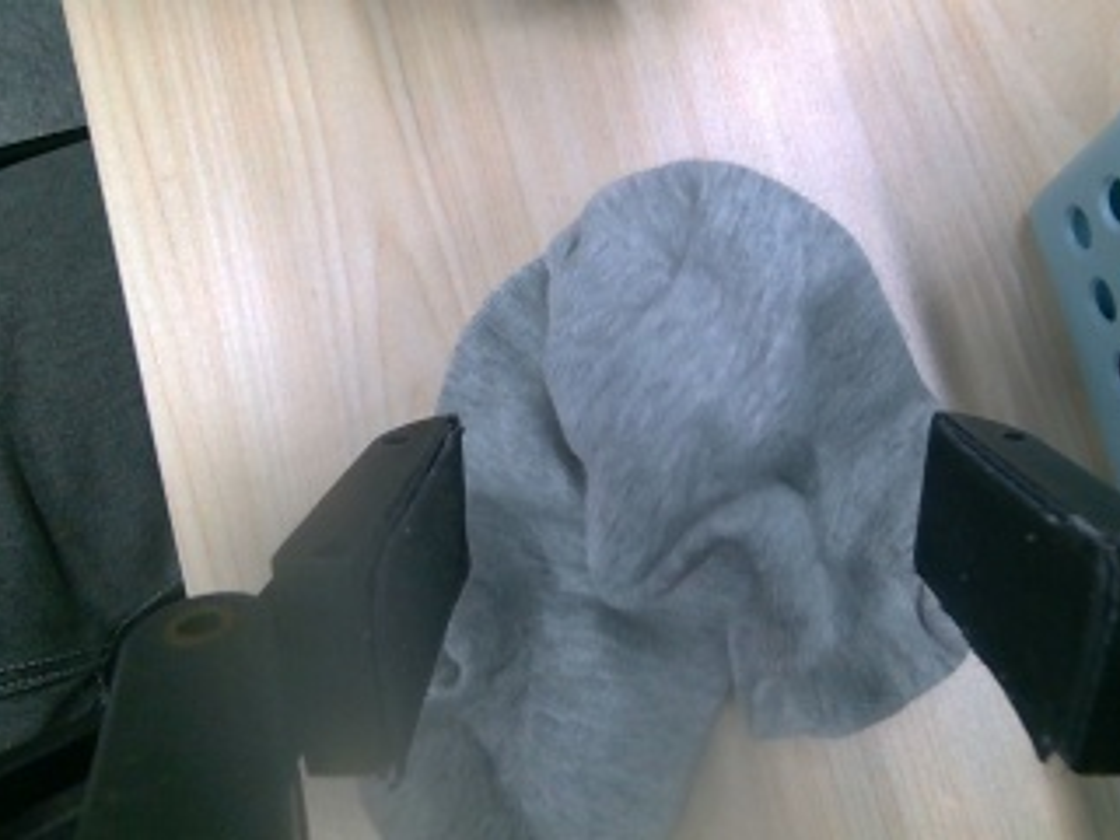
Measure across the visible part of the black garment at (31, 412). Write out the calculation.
Real span ≈ 23.3 cm
Endpoints: (31, 159), (31, 736)
Span in pixels = 736 - 159 = 577 px
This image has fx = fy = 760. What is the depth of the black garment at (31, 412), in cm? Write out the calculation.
Depth = focal length * real span / span in pixels = 760 * 23.3 / 577 = 30.7 cm
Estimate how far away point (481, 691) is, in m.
0.168
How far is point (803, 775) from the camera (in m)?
0.169
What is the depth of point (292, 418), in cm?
18.8
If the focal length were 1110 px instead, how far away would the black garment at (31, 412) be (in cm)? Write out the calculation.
Depth = focal length * real span / span in pixels = 1110 * 23.3 / 577 = 44.8 cm
